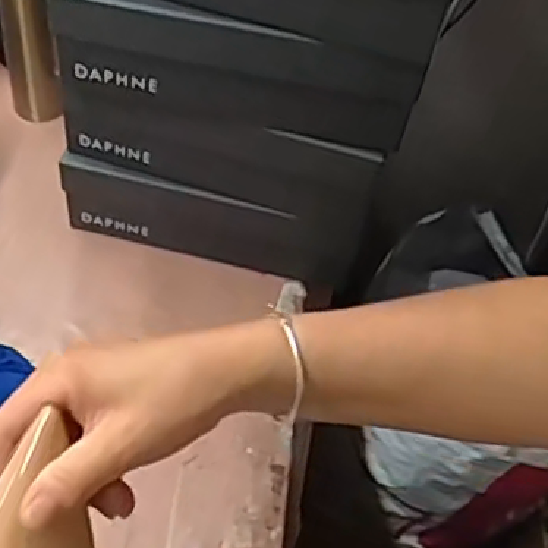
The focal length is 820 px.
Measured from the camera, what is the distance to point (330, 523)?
1.038 m

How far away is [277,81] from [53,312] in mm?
316

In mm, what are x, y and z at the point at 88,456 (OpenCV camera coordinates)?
(-80, 79, 345)

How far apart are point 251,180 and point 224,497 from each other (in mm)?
278

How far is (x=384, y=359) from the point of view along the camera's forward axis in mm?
397

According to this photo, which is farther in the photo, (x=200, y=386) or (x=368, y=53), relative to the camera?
(x=368, y=53)

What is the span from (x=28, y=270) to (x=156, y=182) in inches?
6.49

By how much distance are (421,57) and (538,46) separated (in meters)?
0.415

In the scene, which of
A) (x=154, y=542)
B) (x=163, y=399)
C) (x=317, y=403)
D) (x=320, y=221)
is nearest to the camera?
(x=163, y=399)

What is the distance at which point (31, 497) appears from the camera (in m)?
0.331

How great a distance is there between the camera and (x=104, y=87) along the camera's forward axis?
0.687m

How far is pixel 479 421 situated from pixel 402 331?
57mm

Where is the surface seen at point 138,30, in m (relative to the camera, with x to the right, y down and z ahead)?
(-0.107, -0.192, 0.639)

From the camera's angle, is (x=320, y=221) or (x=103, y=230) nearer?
(x=320, y=221)

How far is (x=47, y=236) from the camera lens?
846 mm

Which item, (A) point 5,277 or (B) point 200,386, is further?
(A) point 5,277

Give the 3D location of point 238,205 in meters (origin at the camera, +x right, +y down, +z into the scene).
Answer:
(-0.035, -0.064, 0.770)

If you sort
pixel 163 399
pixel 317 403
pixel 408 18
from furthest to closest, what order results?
pixel 408 18
pixel 317 403
pixel 163 399

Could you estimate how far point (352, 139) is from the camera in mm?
679

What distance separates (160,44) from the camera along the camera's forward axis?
64.3 cm

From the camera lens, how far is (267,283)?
841 mm

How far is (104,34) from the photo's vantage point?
644mm

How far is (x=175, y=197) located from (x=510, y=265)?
45.7 centimetres
